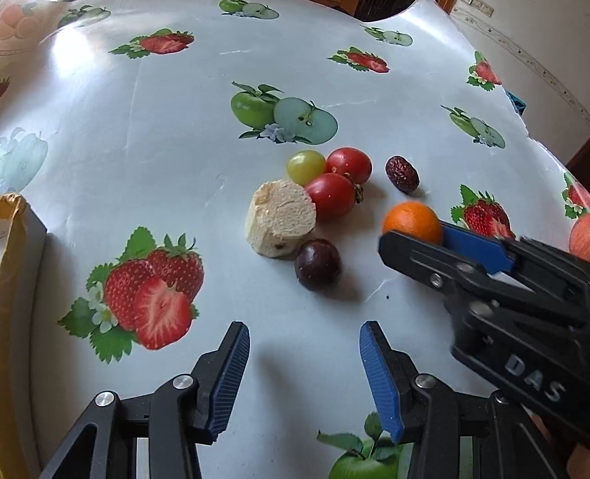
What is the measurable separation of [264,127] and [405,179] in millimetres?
114

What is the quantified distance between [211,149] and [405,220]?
0.450 feet

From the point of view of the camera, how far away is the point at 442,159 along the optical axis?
0.750 ft

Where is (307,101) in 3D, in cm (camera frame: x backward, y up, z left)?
(-23.4, 12.8, -1.1)

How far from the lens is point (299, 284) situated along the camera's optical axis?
0.150 m

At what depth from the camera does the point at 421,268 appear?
0.107 m

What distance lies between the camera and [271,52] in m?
0.262

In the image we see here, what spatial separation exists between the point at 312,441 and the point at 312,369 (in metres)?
0.037

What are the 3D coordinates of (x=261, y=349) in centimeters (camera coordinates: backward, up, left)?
(-12.8, -5.4, 1.7)

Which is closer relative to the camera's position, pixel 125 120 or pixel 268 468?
pixel 268 468

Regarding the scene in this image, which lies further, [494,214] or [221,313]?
[494,214]

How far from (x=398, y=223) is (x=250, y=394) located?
11.3 cm

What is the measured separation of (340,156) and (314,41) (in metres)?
0.245

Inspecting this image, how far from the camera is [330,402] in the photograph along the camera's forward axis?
11.6cm

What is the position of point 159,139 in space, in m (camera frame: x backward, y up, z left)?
(-0.177, 0.074, 0.099)

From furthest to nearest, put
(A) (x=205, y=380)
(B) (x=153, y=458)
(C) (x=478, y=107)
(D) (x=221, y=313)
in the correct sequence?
(C) (x=478, y=107), (D) (x=221, y=313), (A) (x=205, y=380), (B) (x=153, y=458)

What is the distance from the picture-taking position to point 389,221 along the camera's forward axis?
141 mm

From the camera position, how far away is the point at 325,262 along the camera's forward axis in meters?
0.137

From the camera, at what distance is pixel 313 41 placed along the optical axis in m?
0.303

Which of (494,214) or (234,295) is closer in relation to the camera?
(234,295)

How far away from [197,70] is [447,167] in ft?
0.820

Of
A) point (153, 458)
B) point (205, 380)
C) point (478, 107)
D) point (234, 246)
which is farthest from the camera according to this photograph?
point (478, 107)

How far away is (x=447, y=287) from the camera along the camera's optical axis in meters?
0.092
